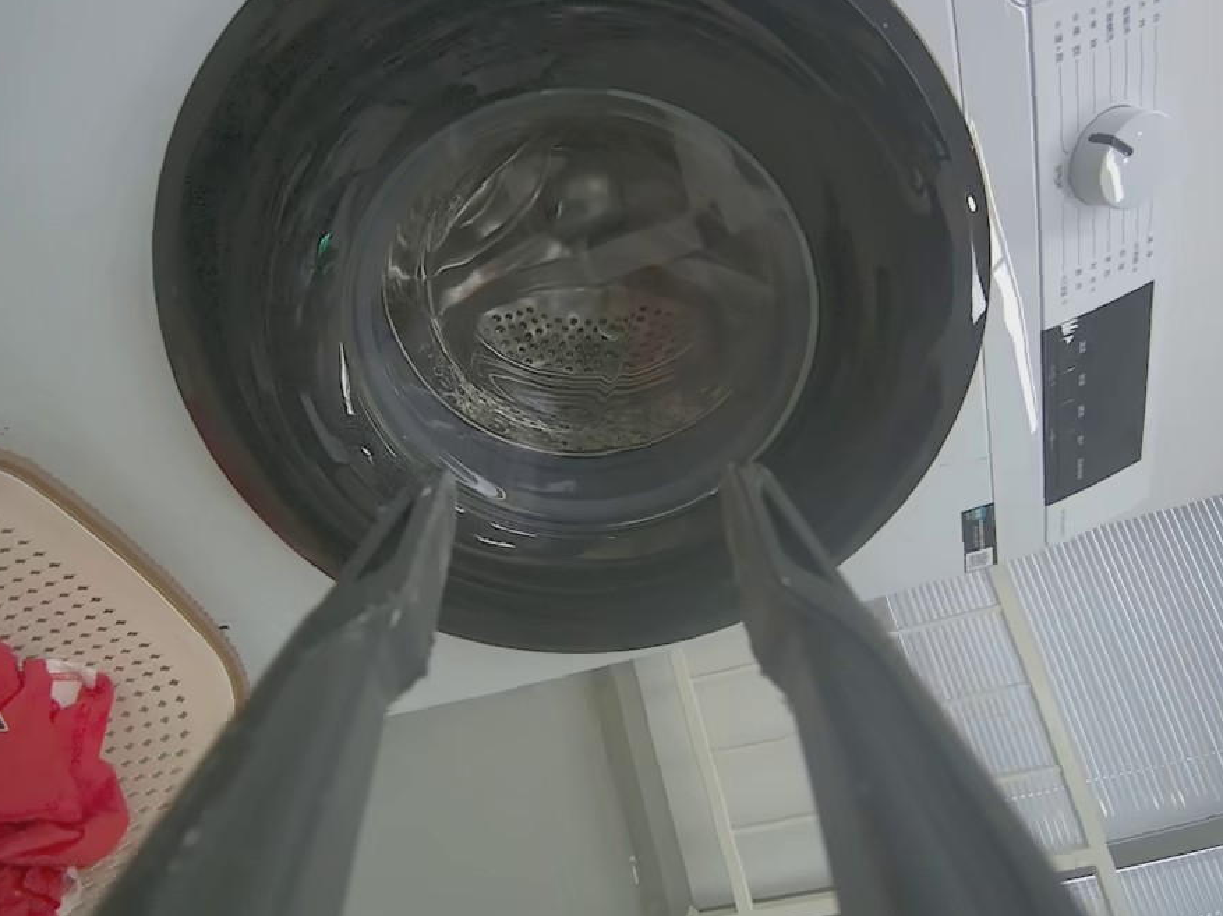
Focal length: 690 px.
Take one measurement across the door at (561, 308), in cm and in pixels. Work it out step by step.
Physical size ≈ 48.3 cm
Edge pixels: (158, 308), (972, 308)
Size in pixels = 972 - 158 = 814 px
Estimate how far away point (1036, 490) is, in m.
0.524
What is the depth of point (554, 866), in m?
1.250
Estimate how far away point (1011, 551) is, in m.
0.559
